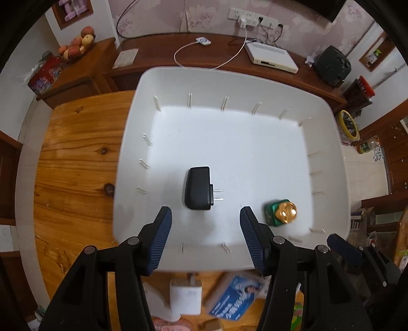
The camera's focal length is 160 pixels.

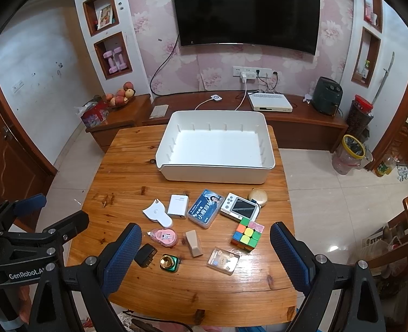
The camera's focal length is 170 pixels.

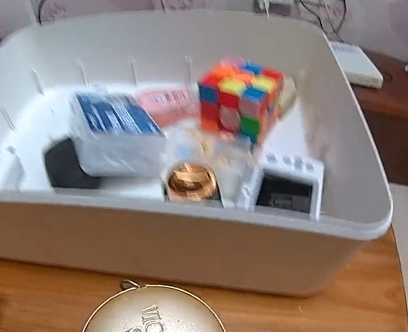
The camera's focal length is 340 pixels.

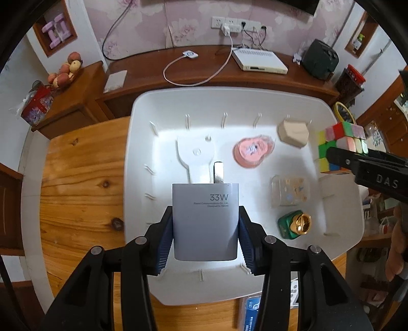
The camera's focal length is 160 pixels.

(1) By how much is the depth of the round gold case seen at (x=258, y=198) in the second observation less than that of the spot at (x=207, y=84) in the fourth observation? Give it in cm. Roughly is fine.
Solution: 33 cm.
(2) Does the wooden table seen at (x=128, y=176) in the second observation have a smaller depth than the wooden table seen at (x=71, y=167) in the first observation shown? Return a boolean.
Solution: False
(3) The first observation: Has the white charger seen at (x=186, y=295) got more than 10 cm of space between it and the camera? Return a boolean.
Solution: True
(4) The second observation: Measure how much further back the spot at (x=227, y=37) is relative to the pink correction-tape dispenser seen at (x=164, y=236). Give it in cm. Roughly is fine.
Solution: 58 cm.
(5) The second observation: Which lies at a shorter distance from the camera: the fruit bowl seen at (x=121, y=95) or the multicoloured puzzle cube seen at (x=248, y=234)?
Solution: The multicoloured puzzle cube.
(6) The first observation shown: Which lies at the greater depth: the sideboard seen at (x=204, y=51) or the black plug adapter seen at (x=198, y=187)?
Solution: The sideboard.
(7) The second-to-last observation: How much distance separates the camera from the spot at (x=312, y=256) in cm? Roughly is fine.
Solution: 15 cm.
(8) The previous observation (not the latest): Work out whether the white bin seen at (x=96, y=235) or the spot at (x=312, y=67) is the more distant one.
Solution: The spot at (x=312, y=67).
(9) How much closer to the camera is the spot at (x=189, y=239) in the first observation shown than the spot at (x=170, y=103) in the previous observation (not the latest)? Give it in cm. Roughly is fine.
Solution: 10 cm.
